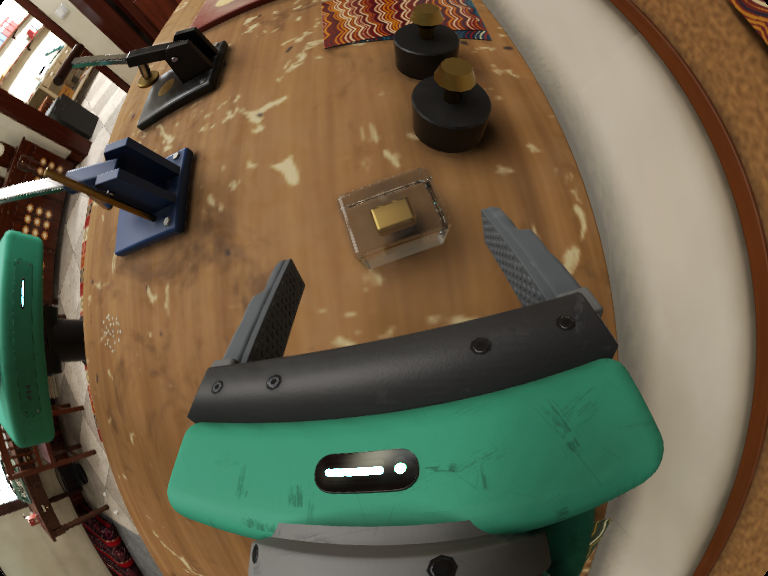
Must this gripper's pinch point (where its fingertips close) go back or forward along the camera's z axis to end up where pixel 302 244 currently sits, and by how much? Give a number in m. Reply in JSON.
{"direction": "forward", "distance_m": 0.092}

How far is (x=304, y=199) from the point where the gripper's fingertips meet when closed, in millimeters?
136

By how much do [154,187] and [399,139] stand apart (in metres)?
0.252

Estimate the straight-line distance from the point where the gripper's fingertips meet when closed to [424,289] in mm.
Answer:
86

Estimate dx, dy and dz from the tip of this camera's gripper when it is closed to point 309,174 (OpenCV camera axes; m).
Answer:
(-0.072, -0.086, 0.099)

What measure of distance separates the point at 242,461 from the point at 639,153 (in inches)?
12.51

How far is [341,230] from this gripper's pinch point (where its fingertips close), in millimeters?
101

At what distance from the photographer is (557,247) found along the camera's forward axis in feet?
0.723

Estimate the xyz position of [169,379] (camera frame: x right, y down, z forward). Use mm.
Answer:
(-237, 101, 245)

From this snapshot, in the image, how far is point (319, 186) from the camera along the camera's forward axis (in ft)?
0.813

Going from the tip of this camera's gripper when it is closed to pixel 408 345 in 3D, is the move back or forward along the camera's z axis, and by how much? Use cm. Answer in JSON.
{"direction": "back", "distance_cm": 8.7}

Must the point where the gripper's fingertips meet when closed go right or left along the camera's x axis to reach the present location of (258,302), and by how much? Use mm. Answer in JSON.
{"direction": "left", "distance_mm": 59}

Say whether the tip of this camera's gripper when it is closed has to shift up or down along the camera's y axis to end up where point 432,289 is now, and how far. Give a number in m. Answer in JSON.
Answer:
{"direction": "down", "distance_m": 0.022}

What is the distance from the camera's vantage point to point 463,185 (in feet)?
0.770

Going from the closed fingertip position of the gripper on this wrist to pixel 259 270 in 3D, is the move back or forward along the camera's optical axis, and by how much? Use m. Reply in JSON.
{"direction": "forward", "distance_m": 0.094}

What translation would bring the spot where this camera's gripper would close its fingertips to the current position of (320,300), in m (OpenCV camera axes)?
(-0.055, 0.031, 0.085)

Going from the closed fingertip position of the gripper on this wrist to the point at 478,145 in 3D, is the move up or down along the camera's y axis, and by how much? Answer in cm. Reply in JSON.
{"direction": "up", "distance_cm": 11.3}

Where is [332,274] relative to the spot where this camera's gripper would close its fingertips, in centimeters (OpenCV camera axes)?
(-4.5, 1.0, 8.6)

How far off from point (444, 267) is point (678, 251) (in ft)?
0.676

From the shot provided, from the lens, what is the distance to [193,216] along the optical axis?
26.1 centimetres
